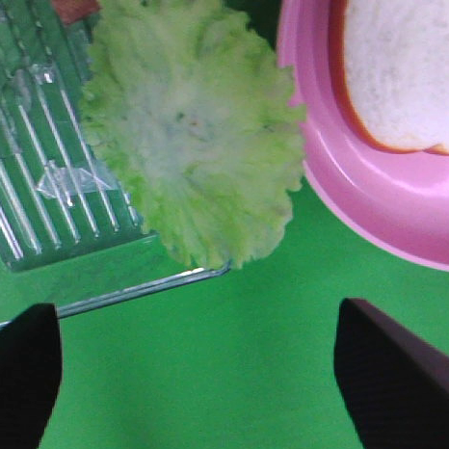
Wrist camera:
Operator: Is the gripper to the right or left of the plate at (428, 207) in the image?
Robot: left
Operator: To get the bread slice at (417, 65) to the plate at (428, 207), which way does it have to go in the frame: down or up?
Robot: down
Operator: Need to move the gripper away from the bread slice at (417, 65) — which way sideways should it go?
Robot: left
